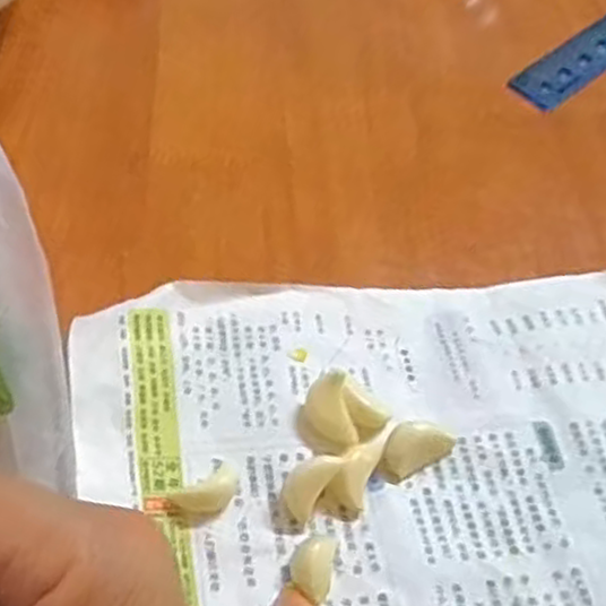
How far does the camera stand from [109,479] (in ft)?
1.027

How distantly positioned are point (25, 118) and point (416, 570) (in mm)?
307

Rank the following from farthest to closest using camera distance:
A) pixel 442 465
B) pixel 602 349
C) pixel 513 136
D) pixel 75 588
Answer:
1. pixel 513 136
2. pixel 602 349
3. pixel 442 465
4. pixel 75 588

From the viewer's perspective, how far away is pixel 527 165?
0.492 meters

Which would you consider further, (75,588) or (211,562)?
(211,562)

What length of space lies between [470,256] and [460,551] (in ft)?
0.527

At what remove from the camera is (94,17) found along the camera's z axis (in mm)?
513

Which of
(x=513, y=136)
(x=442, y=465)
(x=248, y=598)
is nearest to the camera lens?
(x=248, y=598)

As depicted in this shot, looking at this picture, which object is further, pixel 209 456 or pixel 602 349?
pixel 602 349

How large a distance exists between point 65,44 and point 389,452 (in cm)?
31.1

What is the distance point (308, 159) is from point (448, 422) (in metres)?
0.170

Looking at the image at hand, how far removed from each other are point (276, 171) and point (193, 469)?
0.186m

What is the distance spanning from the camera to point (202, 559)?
1.018 feet

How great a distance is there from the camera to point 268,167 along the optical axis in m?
0.453

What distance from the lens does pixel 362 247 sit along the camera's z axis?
1.407ft

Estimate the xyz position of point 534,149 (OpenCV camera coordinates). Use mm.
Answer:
(129, -86, 500)

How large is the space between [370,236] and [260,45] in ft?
0.519

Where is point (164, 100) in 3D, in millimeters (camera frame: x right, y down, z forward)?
(-78, -113, 474)

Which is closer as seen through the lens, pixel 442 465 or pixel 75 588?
pixel 75 588

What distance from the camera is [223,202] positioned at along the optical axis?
17.03 inches

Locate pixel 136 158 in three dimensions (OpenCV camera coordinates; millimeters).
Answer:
(-89, -76, 443)

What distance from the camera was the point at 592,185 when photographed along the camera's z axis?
1.603 feet

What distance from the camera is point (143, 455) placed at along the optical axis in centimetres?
32.4
